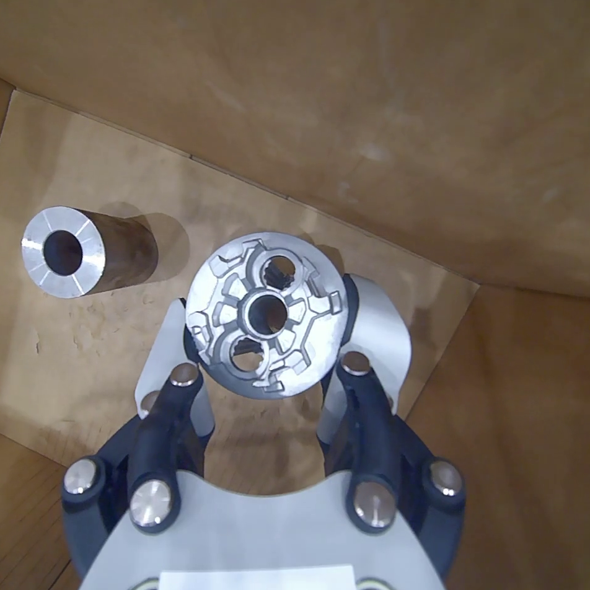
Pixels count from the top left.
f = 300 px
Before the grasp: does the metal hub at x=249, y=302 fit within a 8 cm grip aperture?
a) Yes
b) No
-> a
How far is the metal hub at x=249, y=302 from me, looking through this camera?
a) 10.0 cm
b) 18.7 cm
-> a
